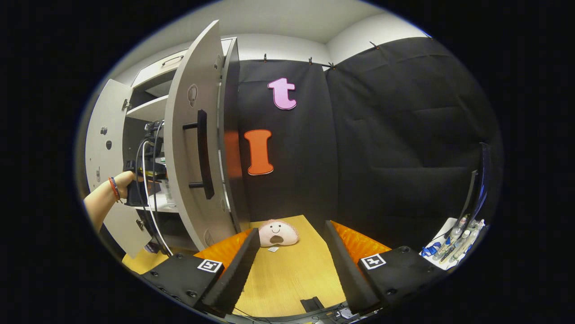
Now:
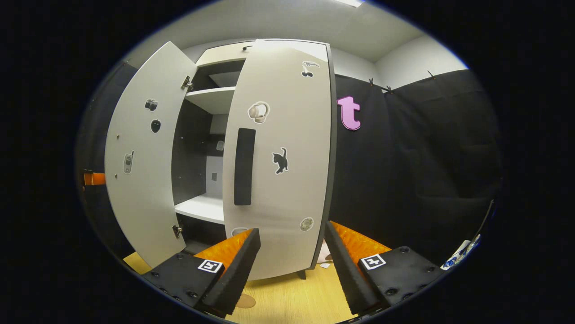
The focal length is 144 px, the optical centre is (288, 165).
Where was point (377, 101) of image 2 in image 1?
[315, 78]
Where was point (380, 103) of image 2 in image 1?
[319, 79]
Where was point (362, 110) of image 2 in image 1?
[298, 88]
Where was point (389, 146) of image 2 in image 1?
[332, 121]
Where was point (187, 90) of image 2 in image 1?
[127, 109]
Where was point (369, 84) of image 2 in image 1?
[308, 63]
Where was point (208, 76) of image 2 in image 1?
[144, 92]
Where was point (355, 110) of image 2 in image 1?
[289, 90]
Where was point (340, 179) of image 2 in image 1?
[279, 161]
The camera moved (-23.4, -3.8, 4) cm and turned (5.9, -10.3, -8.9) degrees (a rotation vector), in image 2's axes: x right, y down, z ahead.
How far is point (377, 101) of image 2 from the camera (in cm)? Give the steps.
In image 1: (315, 78)
Lens distortion: too large to triangulate
Depth ≈ 91.1 cm
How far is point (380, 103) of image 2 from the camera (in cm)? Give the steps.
In image 1: (319, 79)
Lens distortion: too large to triangulate
Depth ≈ 91.1 cm
